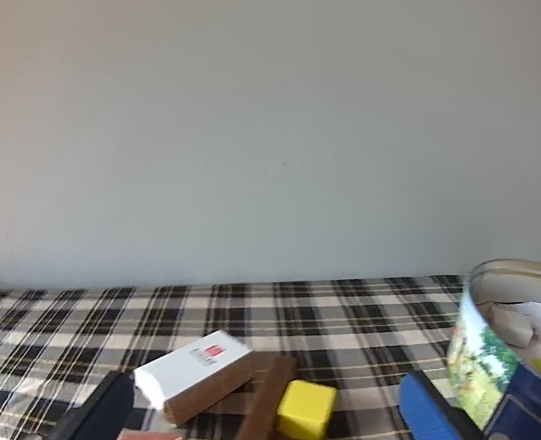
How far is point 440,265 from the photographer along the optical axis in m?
0.395

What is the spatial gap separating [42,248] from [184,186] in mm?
219

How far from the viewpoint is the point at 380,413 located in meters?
0.177

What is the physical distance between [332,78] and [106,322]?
35.5 cm

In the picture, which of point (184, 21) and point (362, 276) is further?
point (362, 276)

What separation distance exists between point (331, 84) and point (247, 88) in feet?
0.304

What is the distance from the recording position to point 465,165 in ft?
1.196

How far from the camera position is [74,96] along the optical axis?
0.315m

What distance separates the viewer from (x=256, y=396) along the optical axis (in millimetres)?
170

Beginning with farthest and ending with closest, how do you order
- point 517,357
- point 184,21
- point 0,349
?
point 184,21, point 0,349, point 517,357

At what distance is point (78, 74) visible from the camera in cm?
30.9

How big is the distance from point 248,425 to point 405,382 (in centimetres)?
9.9

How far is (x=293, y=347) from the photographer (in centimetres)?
25.3

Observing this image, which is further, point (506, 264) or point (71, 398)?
point (506, 264)

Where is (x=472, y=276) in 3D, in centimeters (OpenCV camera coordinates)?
(18.7, 4.4, 25.1)

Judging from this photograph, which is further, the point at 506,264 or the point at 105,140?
the point at 105,140

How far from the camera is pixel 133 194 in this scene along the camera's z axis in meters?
0.349

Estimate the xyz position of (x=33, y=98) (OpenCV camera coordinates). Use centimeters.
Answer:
(-29.6, -17.4, 30.8)

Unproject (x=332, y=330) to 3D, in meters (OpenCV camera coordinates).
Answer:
(0.057, 0.099, 0.275)

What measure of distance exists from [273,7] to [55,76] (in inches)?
10.58

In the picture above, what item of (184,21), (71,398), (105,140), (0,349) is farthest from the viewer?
(105,140)

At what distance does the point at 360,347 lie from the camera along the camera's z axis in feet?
0.818

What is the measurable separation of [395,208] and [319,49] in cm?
20.8
